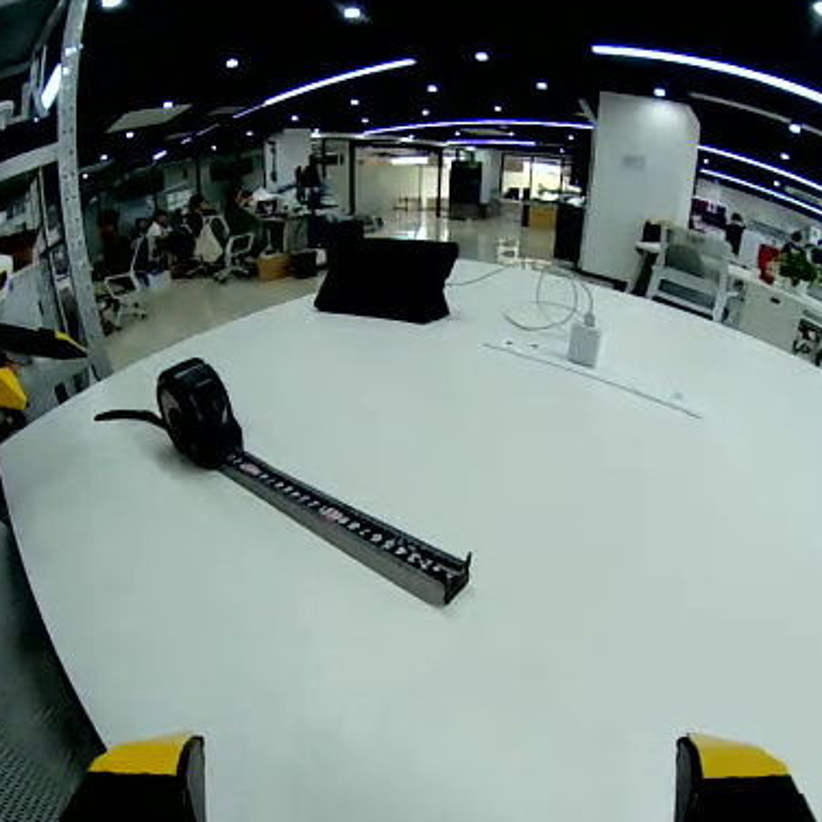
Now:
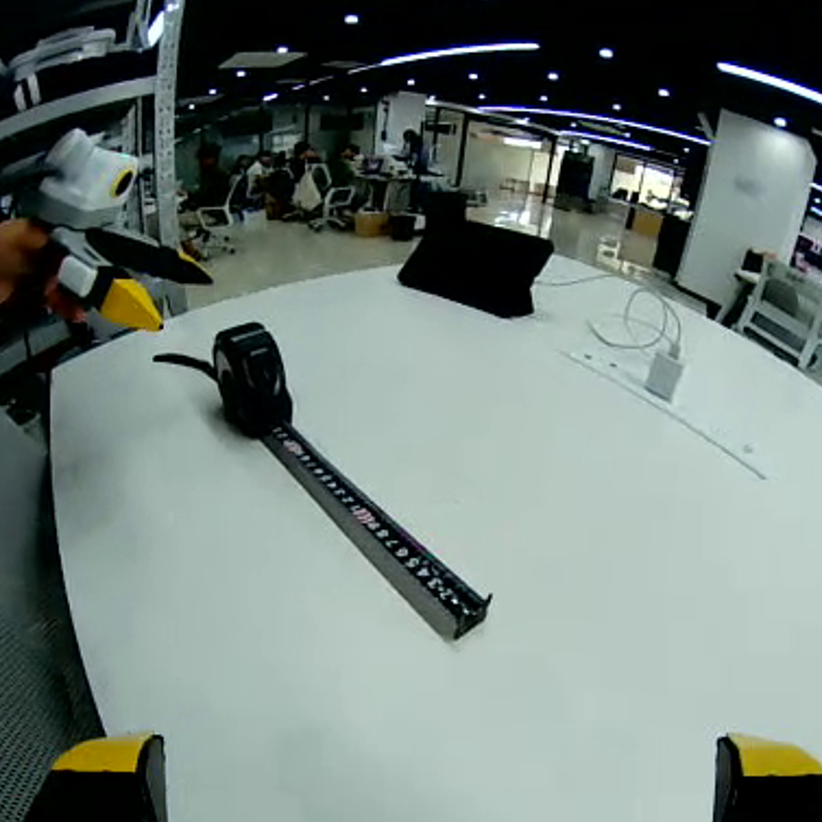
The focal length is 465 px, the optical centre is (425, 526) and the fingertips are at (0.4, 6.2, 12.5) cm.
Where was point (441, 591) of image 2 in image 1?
[422, 564]
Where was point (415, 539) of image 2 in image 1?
[385, 523]
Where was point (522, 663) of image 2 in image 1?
[513, 614]
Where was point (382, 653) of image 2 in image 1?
[378, 631]
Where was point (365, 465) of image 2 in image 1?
[321, 471]
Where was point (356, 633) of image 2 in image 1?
[348, 619]
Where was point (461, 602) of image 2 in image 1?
[443, 568]
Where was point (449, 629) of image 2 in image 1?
[438, 596]
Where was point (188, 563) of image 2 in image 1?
[170, 593]
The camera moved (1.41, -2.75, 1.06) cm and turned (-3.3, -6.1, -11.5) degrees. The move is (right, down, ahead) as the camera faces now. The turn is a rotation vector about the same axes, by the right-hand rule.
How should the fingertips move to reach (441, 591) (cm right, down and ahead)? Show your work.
In image 1: (422, 564)
Lens distortion: small
With the camera's turn undone = (422, 564) rotated by (3.3, 6.1, 11.5) degrees = (466, 541)
Shift in y = 541 − 591 = -50 px
Pixels from centre = 541 − 526 = 15 px
Depth = (focal length × move down − pixels from centre × move ahead) ÷ shift = (465 × (-2.75) − 15 × 1.06) ÷ (-50) = (-1278.75 − 15.9) ÷ (-50) = -1294.65 ÷ (-50) = 25.9 cm
Right of the camera = (x − centre x) × depth ÷ focal length = (441 − 425) × 25.9 ÷ 465 = 0.9 cm
Down from the camera = (y − centre y) × depth ÷ focal length = (591 − 526) × 25.9 ÷ 465 = 3.6 cm
Offset = (right, down, depth) − fingertips = (0.9, 3.6, 25.9) − (0.4, 6.2, 12.5) = (0.5, -2.6, 13.4) cm
If I closed now, would that point be between the fingertips? no
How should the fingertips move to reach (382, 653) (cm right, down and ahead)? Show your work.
In image 1: (378, 631)
Lens distortion: small
With the camera's turn undone = (378, 631) rotated by (3.3, 6.1, 11.5) degrees = (411, 596)
Shift in y = 596 − 653 = -57 px
Pixels from centre = 596 − 526 = 70 px
Depth = (focal length × move down − pixels from centre × move ahead) ÷ shift = (465 × (-2.75) − 70 × 1.06) ÷ (-57) = (-1278.75 − 74.2) ÷ (-57) = -1352.95 ÷ (-57) = 23.7 cm
Right of the camera ≈ -2.2 cm
Down from the camera ≈ 6.7 cm
Offset = (right, down, depth) − fingertips = (-2.2, 6.7, 23.7) − (0.4, 6.2, 12.5) = (-2.6, 0.5, 11.2) cm
If I closed now, would that point be between the fingertips? no
